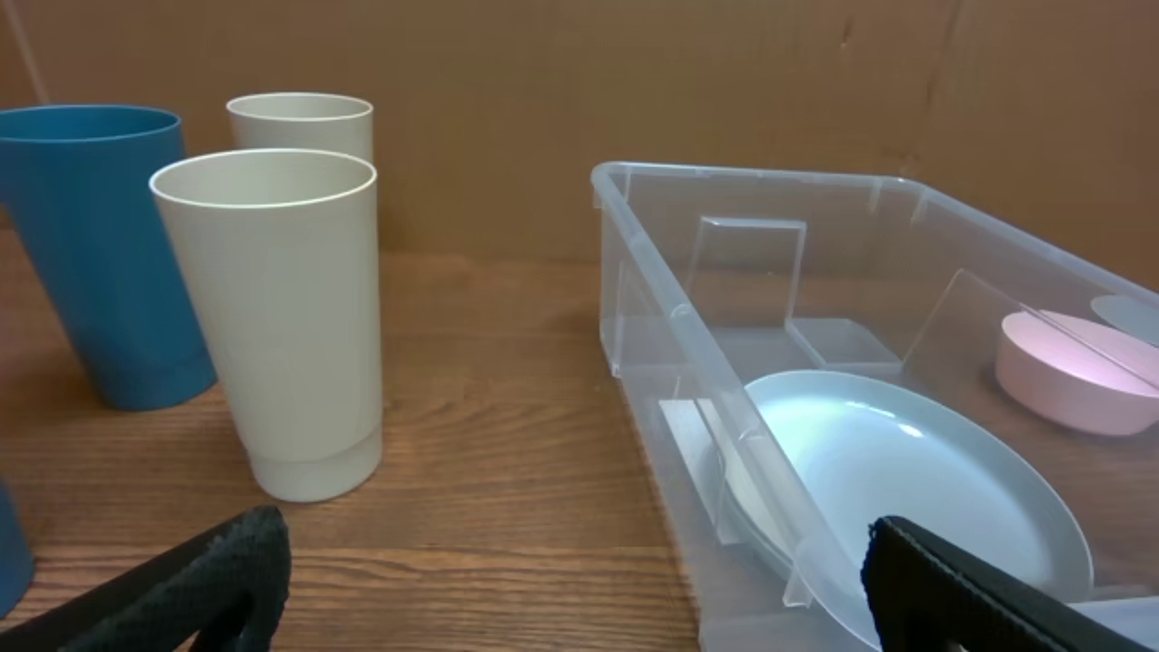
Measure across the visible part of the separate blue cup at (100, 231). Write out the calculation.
Actual size ≈ 17.8 cm
Edges: (83, 105), (124, 409)
Size in pixels = sqrt((124 - 83)^2 + (409 - 105)^2) = 307 px
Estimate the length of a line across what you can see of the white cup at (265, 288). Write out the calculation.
Actual size ≈ 17.6 cm
Edges: (262, 151), (272, 495)
Size in pixels = sqrt((272 - 262)^2 + (495 - 151)^2) = 344 px
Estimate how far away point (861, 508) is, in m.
0.315
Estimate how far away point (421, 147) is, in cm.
55.3
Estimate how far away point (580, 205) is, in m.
0.592
